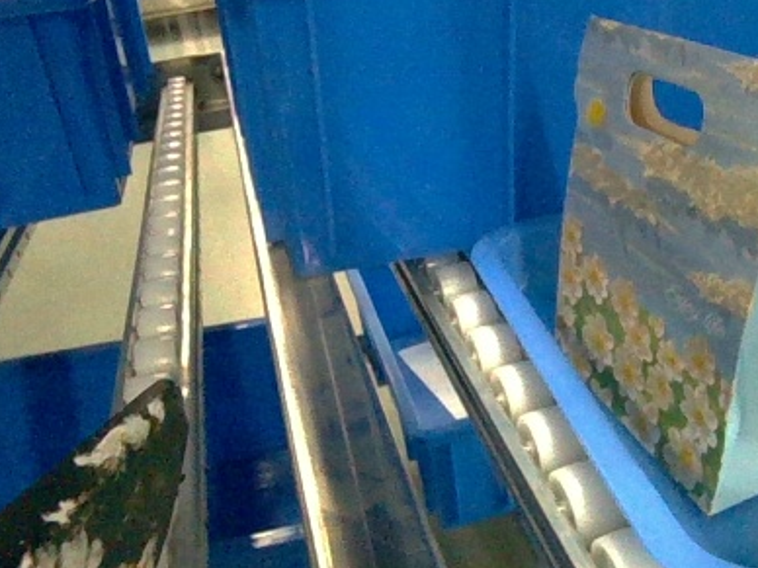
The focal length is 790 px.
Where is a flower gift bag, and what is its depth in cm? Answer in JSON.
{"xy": [690, 266], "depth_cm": 26.1}
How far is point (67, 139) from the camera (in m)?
0.579
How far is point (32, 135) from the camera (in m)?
0.571
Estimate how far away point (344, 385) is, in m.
0.340
